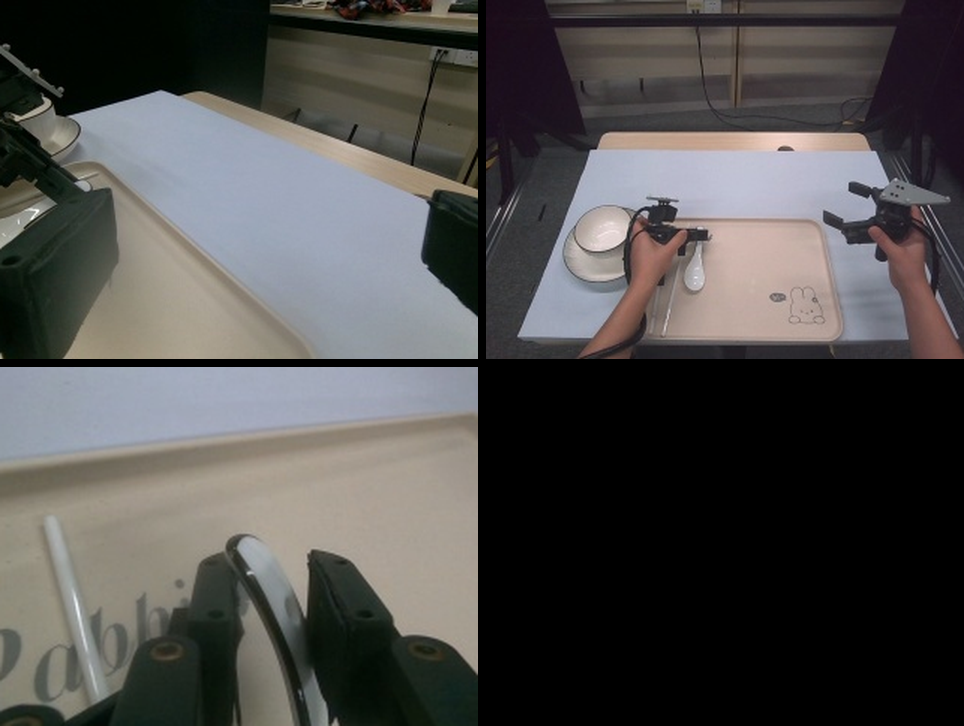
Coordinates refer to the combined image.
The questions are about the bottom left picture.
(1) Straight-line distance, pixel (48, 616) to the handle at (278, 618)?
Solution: Approx. 0.058 meters
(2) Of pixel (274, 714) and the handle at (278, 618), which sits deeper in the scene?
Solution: Pixel (274, 714)
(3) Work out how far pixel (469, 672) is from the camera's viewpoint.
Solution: Approx. 0.065 meters
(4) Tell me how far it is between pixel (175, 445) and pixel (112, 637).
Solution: Approx. 0.065 meters
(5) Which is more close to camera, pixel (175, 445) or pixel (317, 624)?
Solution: Pixel (317, 624)
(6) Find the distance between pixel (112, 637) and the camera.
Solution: Approx. 0.108 meters
